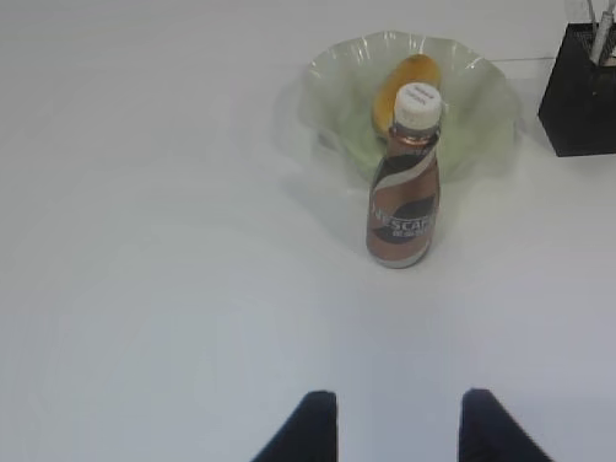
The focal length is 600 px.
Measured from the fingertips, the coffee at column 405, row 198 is 0.347m away.
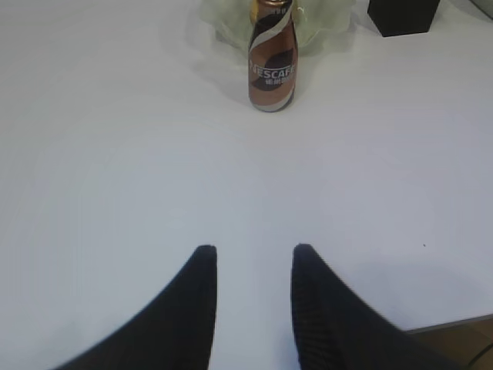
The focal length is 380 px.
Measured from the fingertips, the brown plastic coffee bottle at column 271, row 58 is 0.329m away.
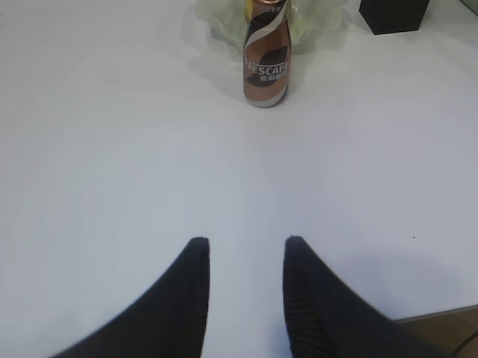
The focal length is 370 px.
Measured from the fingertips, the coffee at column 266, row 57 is 0.329m away.
